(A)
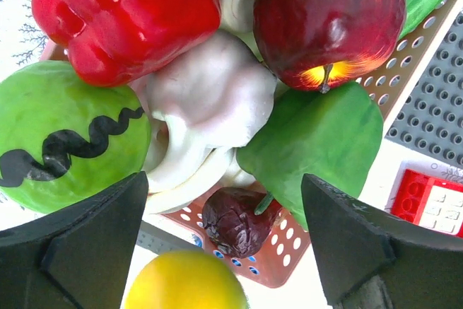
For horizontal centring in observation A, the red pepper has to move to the right.
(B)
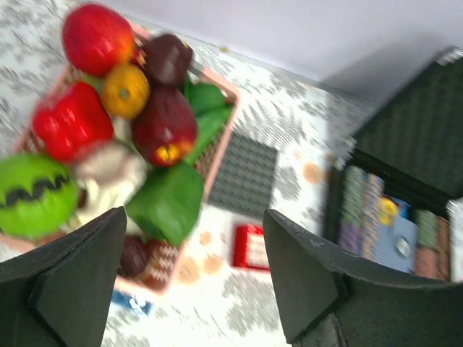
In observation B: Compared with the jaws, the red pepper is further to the left in the image.
